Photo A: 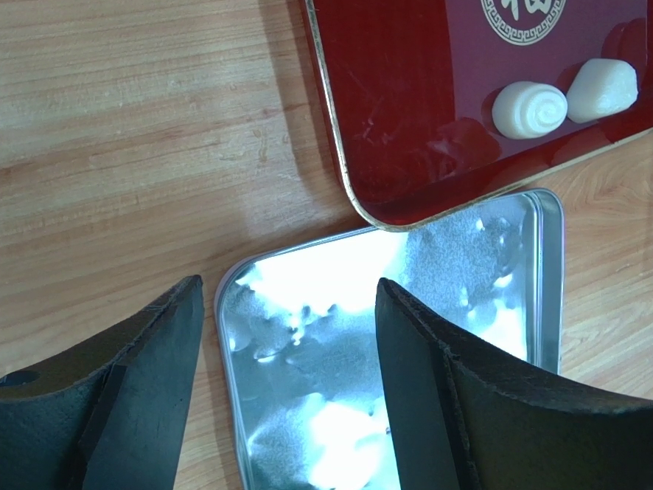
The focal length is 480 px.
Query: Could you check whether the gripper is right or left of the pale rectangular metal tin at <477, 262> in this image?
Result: left
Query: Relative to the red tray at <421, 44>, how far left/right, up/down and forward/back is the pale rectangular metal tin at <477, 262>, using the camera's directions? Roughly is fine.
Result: right by 4 cm, down by 9 cm, forward by 4 cm
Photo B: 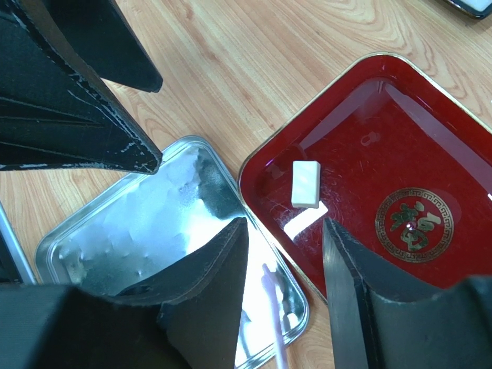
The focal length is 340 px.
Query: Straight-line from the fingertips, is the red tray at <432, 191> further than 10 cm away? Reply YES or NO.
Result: YES
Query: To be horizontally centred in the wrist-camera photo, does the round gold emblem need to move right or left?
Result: left
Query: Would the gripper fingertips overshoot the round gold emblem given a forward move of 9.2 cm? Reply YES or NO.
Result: YES
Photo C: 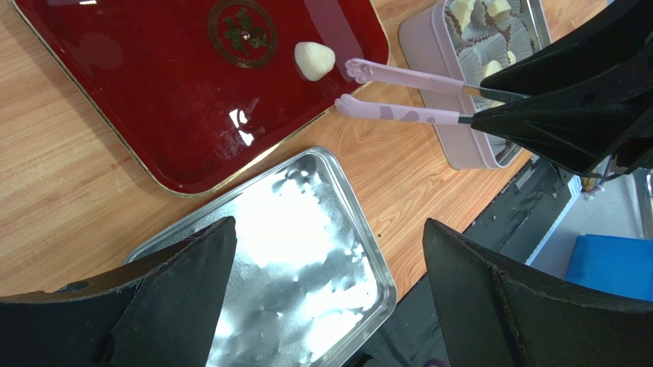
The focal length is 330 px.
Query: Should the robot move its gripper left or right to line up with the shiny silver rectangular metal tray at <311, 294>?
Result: left
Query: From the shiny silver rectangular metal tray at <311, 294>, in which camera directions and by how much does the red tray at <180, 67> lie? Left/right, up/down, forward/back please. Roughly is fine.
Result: left by 9 cm, up by 18 cm, back by 6 cm
